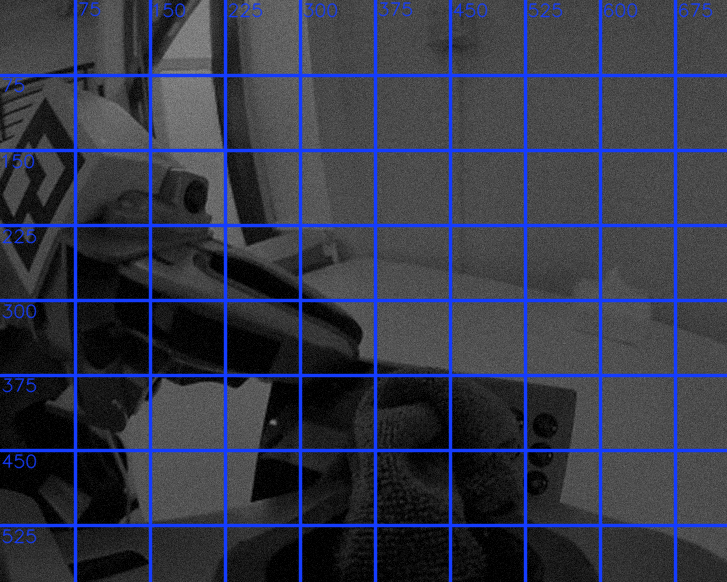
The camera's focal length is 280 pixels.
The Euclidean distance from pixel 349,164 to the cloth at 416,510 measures 78.0 cm.
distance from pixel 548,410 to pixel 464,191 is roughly 55.4 cm
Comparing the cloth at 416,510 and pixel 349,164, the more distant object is pixel 349,164.
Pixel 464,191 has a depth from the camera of 56.7 cm.
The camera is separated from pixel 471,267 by 61.1 cm.
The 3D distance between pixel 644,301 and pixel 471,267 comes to 38.2 cm.
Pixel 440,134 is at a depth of 55.8 cm.
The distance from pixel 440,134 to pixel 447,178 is 9.6 cm.
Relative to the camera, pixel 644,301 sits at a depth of 24.7 cm.
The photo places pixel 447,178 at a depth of 58.2 cm.
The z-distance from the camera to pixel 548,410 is 9.8 cm.
